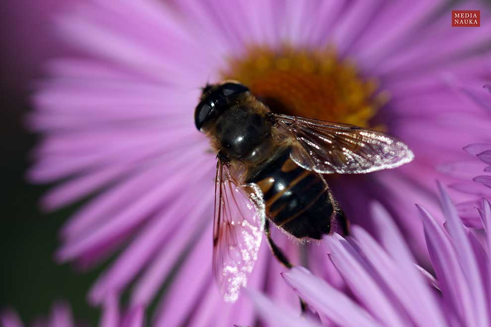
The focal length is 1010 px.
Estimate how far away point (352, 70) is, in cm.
9.9
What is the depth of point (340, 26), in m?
0.100
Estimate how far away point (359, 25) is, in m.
0.099
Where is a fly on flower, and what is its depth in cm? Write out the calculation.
Location: (277, 176)
Edge pixels: (214, 223), (352, 125)
Size in the image = sqrt((352 - 214)^2 + (223 - 125)^2) = 169 px
Real size ≈ 1.3 cm
Distance from the camera = focal length * real size / size in the image = 1010 * 1.3 / 169 = 7.8 cm
